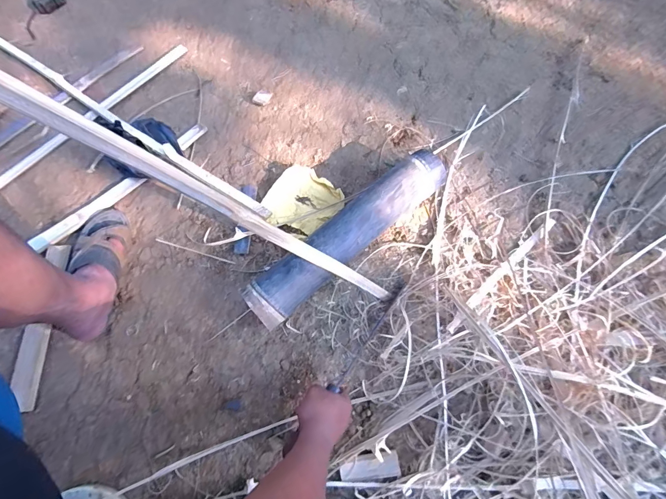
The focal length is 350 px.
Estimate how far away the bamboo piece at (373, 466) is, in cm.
59.4
